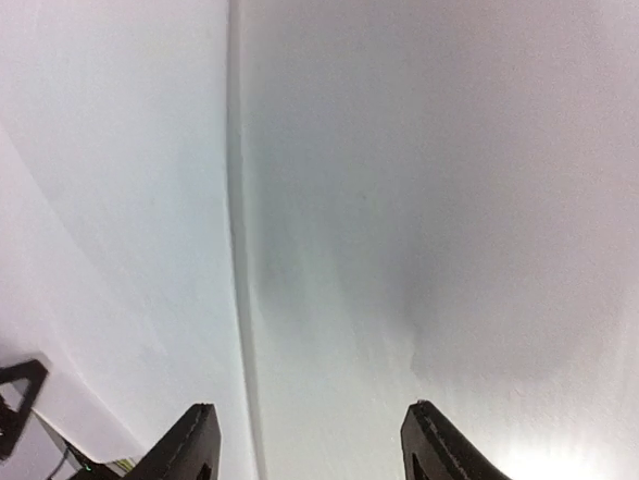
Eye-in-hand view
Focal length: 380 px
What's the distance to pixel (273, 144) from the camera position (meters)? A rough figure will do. Maybe 0.11 m.
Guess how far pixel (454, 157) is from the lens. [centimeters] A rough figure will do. About 9 cm.
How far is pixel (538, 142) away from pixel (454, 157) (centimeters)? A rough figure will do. Around 2 cm.
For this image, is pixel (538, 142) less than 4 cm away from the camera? No
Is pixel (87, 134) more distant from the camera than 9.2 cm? Yes
